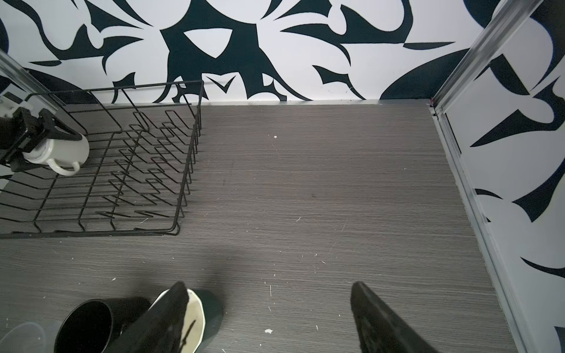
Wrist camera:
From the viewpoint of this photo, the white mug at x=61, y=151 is 42.1 cm away.
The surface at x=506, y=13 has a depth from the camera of 37.2 cm.
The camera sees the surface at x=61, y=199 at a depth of 48.5 cm.
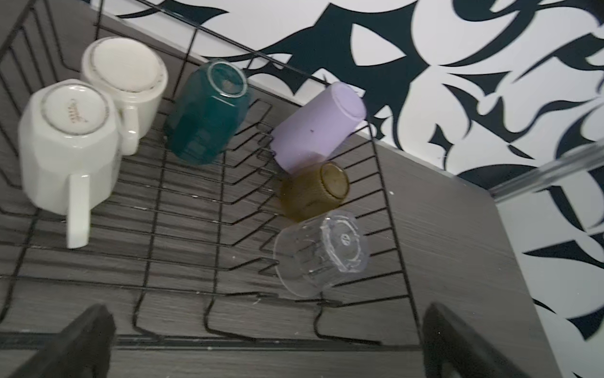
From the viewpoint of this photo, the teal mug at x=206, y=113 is 32.6 cm away.
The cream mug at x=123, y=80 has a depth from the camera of 28.3 cm.
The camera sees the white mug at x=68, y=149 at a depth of 21.2 cm.
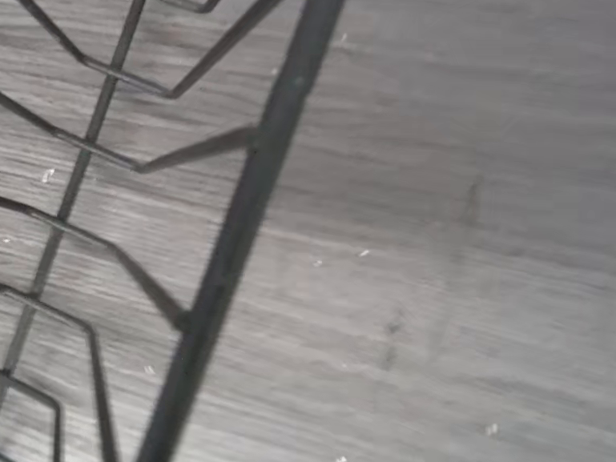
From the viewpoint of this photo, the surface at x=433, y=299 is 19.2 cm away.
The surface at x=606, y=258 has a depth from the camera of 19.8 cm.
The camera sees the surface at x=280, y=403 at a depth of 18.5 cm.
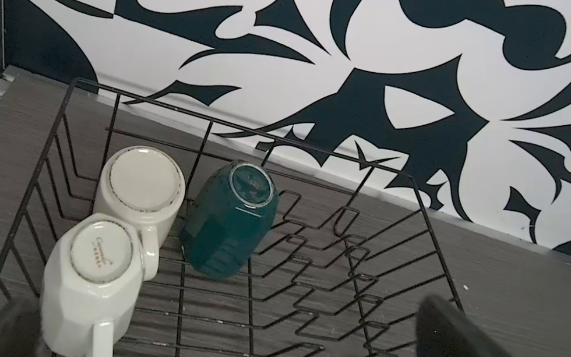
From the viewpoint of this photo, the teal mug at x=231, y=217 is 37.7 cm away.
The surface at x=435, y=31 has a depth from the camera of 51.7 cm.
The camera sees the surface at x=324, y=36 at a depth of 51.0 cm.
